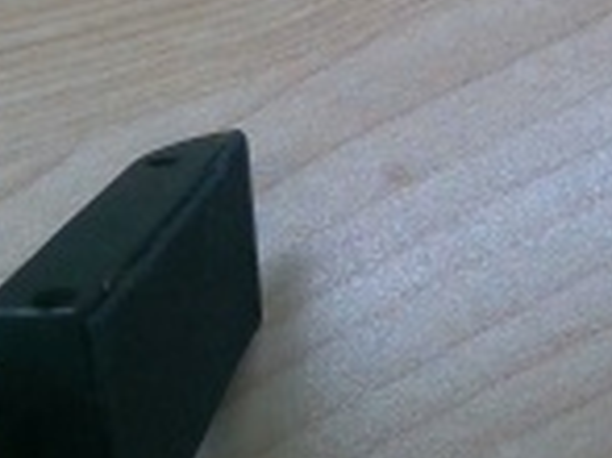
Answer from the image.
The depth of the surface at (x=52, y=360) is 6.4 centimetres.
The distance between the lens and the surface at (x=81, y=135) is 12.7 centimetres.
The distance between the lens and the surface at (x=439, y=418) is 10.6 centimetres.
